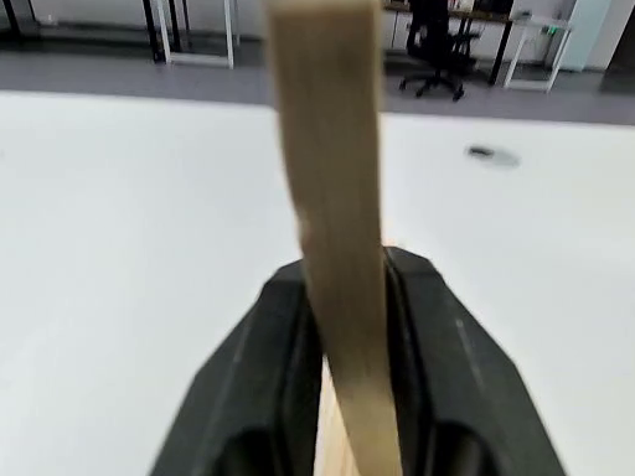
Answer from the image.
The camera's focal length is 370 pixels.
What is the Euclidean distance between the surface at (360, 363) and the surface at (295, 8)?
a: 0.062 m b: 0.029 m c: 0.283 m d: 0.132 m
a
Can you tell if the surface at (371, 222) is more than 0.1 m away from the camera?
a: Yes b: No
b
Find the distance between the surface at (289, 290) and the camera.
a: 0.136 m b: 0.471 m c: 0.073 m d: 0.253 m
c
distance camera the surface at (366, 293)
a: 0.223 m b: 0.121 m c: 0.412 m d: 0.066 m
d
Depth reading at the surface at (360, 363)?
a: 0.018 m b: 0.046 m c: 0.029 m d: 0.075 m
d
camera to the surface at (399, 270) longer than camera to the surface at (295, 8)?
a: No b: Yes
b
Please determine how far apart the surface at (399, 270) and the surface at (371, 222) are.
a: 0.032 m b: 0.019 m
b
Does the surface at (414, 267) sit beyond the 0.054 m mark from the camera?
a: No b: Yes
b
